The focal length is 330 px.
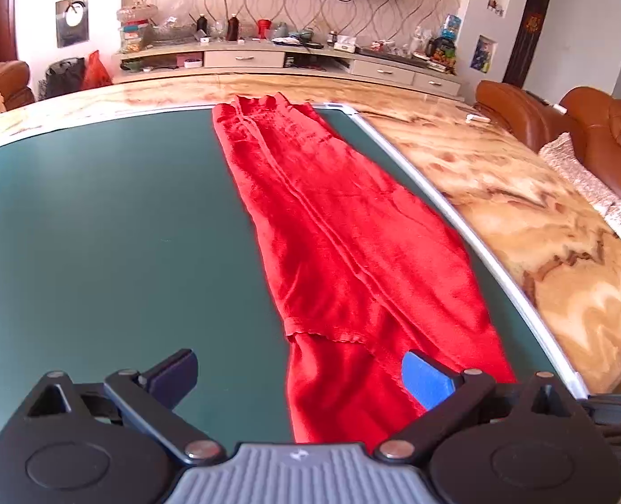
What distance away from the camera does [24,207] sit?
10.28 inches

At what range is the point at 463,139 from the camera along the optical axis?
0.63 m

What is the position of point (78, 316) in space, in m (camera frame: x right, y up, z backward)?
(-0.163, -0.044, -0.190)

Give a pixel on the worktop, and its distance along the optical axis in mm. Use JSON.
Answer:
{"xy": [521, 194], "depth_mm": 490}

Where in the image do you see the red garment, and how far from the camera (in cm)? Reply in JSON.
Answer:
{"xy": [355, 247], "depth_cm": 26.5}

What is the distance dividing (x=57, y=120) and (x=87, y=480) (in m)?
0.69

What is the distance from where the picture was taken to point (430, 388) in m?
0.11

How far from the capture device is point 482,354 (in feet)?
0.62

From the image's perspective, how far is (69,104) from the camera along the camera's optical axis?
1.751 feet

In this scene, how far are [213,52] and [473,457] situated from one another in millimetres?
2112

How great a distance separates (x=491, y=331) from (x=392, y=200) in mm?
169

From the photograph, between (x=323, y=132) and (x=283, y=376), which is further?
(x=323, y=132)

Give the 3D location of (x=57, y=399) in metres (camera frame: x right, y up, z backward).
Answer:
(-0.072, -0.040, -0.067)

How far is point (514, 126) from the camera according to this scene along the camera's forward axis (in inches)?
51.40

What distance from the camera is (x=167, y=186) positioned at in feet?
1.03

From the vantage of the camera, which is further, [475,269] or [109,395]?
[475,269]

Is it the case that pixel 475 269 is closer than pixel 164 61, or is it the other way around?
pixel 475 269

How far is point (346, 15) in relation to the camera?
1931 mm

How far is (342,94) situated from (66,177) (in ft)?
1.95
